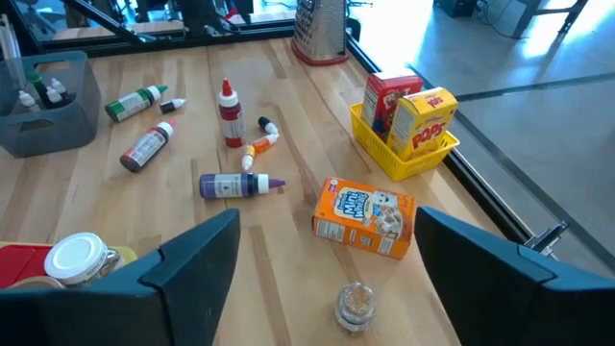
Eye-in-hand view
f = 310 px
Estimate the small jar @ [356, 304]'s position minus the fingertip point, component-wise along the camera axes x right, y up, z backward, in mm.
(39, -112, -193)
